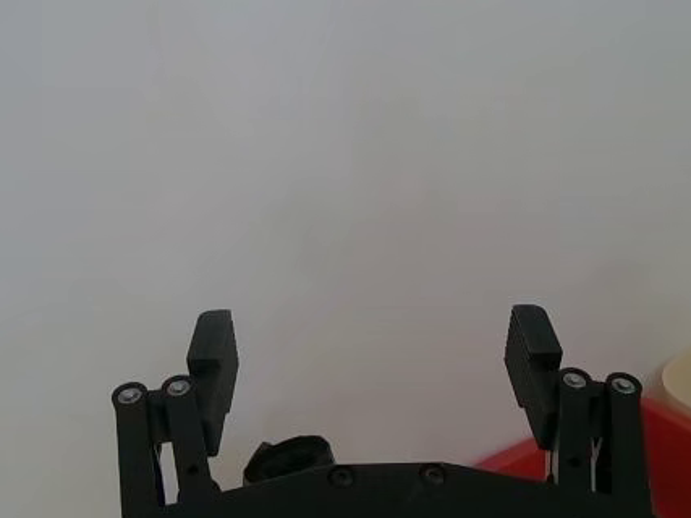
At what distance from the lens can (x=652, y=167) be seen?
0.441 meters

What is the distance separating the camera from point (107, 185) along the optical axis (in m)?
0.337

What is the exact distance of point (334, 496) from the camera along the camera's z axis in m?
0.112

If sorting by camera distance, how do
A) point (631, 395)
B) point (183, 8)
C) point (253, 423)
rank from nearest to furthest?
point (631, 395), point (183, 8), point (253, 423)

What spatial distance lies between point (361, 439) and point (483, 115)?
0.219 metres

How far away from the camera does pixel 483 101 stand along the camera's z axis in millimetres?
388

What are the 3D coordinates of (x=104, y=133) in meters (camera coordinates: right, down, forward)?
(-0.124, -0.064, 0.329)

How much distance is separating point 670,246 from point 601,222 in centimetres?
6.8

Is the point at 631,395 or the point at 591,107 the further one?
the point at 591,107

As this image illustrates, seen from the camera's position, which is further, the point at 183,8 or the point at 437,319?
the point at 437,319

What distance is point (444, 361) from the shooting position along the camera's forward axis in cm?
42.9

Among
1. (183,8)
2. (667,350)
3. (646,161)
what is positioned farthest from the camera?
(667,350)

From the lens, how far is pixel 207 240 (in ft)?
1.183

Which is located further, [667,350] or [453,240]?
[667,350]

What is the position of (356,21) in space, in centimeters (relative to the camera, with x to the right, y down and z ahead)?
(0.6, -13.0, 35.1)

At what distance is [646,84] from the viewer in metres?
0.418

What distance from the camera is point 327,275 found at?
39.1cm

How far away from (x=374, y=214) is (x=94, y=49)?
7.08 inches

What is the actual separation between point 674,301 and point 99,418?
42.4 cm

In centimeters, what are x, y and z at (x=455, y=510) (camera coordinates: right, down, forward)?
(1.9, 4.3, 10.8)

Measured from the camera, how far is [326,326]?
0.394m

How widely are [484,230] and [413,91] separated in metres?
0.109

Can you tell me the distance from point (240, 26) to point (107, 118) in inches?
3.29
